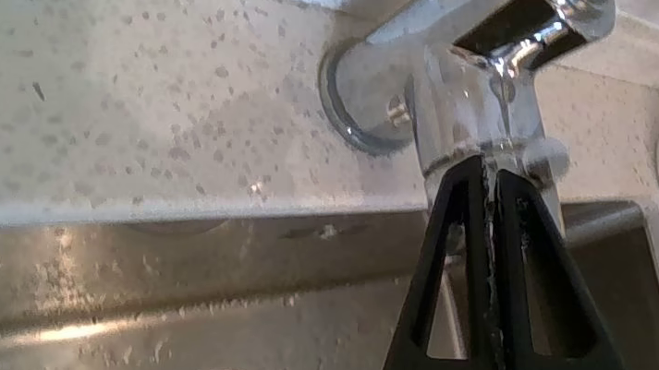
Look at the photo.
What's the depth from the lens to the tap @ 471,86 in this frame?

Depth: 20.1 centimetres.

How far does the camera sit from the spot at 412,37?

22.3 centimetres from the camera.

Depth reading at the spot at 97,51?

I'd estimate 20.8 centimetres.

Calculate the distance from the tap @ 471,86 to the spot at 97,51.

It's about 12.3 centimetres.

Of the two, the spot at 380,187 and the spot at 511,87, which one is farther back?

The spot at 380,187, I'd say.

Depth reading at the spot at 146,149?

20.7 centimetres or so.

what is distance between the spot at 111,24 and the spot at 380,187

About 11.9 centimetres.

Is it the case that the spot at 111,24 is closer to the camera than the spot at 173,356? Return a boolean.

True

